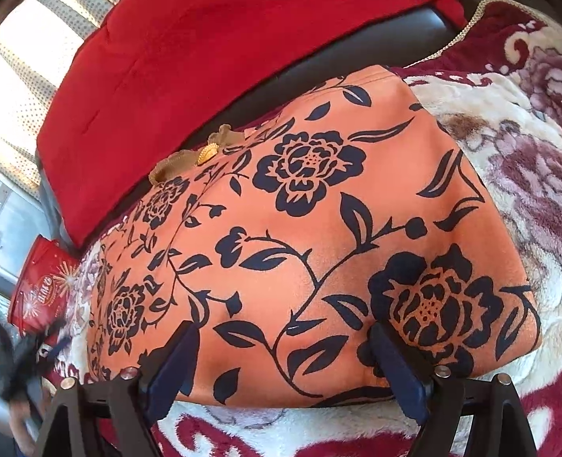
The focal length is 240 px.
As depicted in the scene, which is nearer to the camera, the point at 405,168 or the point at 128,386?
the point at 128,386

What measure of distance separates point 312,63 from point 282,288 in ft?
1.11

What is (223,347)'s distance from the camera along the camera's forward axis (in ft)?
0.40

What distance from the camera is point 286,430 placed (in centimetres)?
10.1

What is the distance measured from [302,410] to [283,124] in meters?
0.20

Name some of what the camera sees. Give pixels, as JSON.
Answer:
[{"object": "floral cream-and-maroon blanket", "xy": [546, 181]}]

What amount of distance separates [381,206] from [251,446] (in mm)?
161

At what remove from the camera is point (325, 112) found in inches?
6.93

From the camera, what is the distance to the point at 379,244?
4.33 inches

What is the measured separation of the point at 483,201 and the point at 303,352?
0.367 feet

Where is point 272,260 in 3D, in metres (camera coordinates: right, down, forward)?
(-0.005, 0.018, 0.135)

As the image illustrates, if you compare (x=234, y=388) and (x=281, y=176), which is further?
(x=281, y=176)

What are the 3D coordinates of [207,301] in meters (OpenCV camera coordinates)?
(-0.046, 0.045, 0.141)

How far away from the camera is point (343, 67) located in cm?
29.7

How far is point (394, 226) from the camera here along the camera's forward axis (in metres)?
0.11

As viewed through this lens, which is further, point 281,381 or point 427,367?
point 281,381

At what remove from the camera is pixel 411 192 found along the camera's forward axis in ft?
0.37

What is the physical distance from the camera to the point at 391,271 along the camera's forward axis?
103 millimetres
